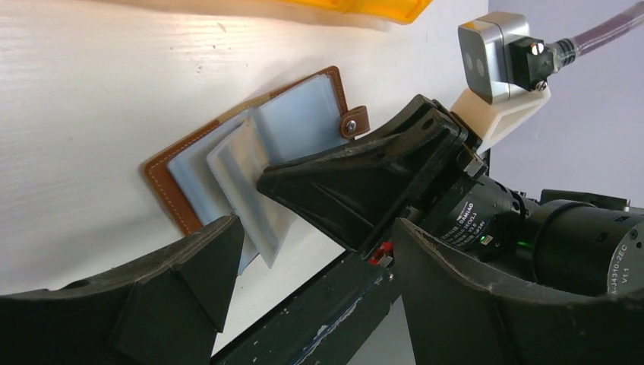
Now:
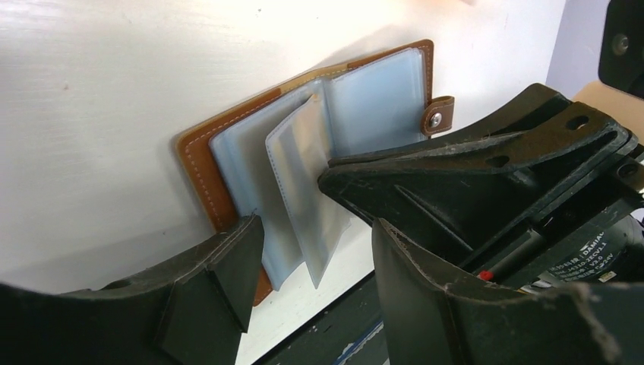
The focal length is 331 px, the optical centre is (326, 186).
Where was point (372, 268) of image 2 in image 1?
[333, 257]
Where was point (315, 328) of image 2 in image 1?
[286, 310]
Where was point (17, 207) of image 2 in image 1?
[39, 222]
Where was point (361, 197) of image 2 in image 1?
[288, 191]
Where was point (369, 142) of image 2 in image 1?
[302, 151]
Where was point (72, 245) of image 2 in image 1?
[77, 247]
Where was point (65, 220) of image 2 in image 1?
[71, 229]
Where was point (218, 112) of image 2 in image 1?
[172, 143]
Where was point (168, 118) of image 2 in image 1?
[136, 152]
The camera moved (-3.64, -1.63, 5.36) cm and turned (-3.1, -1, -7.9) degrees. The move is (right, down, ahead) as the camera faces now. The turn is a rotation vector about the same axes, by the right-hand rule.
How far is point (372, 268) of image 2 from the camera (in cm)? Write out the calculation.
Match in image 1: (333, 257)
Lens distortion: small
With the camera's turn undone = (333, 257) rotated by (3.1, 1, 7.9) degrees = (330, 239)
Disparity in x = 330 − 372 = -42 px
Pixels from centre = 330 − 326 = 4 px
Depth = (focal length × move right − pixels from centre × move ahead) / disparity = (331 × (-3.64) − 4 × 5.36) / (-42) = (-1204.84 − 21.44) / (-42) = -1226.28 / (-42) = 29.2 cm
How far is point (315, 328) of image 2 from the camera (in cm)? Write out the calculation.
Match in image 1: (286, 310)
Lens distortion: small
With the camera's turn undone = (286, 310) rotated by (3.1, 1, 7.9) degrees = (277, 284)
Disparity in y = 284 − 328 = -44 px
Pixels from centre = 284 − 186 = 98 px
Depth = (focal length × move down − pixels from centre × move ahead) / disparity = (331 × (-1.63) − 98 × 5.36) / (-44) = (-539.53 − 525.28) / (-44) = -1064.81 / (-44) = 24.2 cm
